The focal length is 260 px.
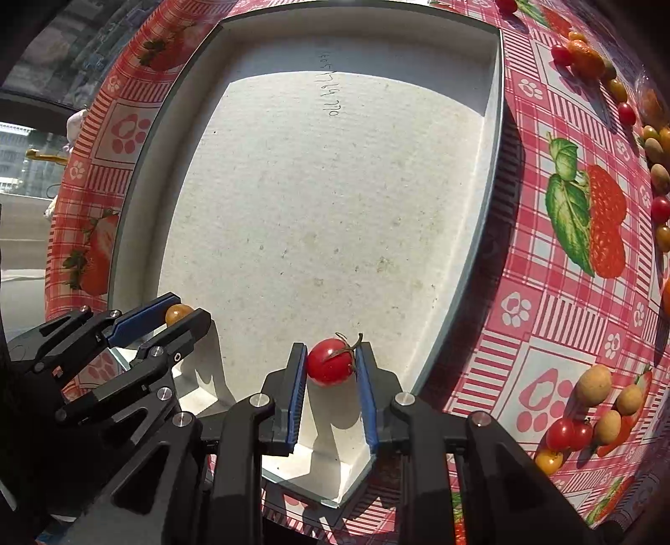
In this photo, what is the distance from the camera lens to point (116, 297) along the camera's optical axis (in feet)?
0.468

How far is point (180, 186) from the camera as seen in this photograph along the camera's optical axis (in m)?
0.155

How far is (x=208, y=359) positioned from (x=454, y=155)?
7.54 inches

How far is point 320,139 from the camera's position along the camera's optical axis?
0.125m

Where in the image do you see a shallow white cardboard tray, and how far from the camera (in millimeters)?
(138, 235), 148 millimeters

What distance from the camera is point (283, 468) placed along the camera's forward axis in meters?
0.121

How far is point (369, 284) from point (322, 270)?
2.5 centimetres

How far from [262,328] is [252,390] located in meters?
0.043

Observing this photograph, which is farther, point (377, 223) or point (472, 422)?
point (377, 223)

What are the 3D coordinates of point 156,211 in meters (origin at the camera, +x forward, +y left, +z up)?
(0.156, 0.129, 0.055)

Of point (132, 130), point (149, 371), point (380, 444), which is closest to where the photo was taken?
point (380, 444)

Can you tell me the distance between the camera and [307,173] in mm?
129

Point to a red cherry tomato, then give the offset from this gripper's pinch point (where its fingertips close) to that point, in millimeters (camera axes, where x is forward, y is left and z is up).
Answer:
(330, 362), offset (-15, 0, 2)

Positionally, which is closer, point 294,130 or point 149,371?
point 149,371

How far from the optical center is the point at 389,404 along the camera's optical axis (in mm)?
77

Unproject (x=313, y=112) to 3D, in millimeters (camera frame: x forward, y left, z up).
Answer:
(125, 9, 101)

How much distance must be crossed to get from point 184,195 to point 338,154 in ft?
0.363

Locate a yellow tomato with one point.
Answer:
(549, 461)

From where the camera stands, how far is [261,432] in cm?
6.8

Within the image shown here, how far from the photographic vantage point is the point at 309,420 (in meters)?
0.139
